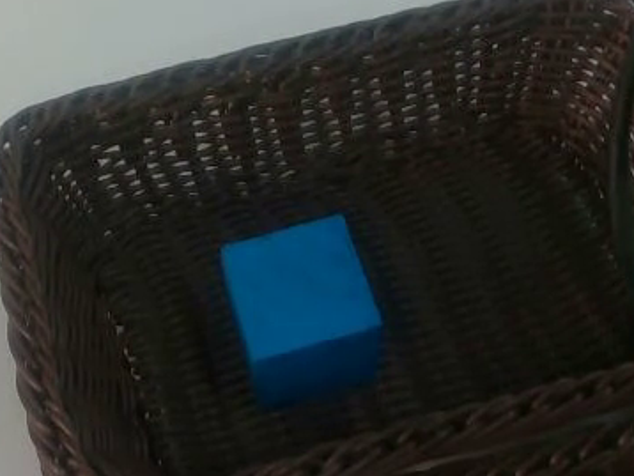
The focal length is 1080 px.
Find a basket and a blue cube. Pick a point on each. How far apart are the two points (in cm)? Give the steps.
Basket: pixel (447, 126), depth ≈ 49.0 cm
Blue cube: pixel (305, 307), depth ≈ 39.6 cm
Gap across the image ≈ 10.9 cm
Depth gap = 49.0 - 39.6 = 9.4 cm
Straight-line distance = sqrt(gap across the image^2 + depth gap^2) = sqrt(10.9^2 + 9.4^2) = 14.4 cm
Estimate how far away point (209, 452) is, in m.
0.427
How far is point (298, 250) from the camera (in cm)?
40.6
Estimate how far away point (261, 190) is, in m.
0.485
